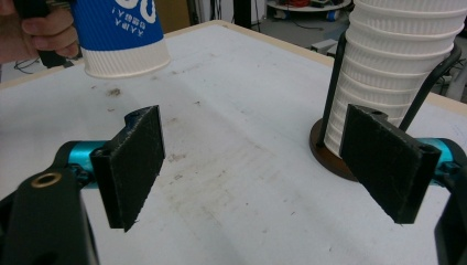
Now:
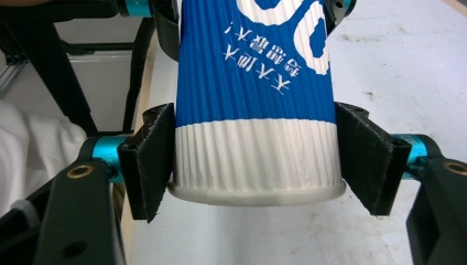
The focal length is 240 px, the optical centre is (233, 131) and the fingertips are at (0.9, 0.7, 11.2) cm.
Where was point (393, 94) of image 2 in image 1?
[214, 96]
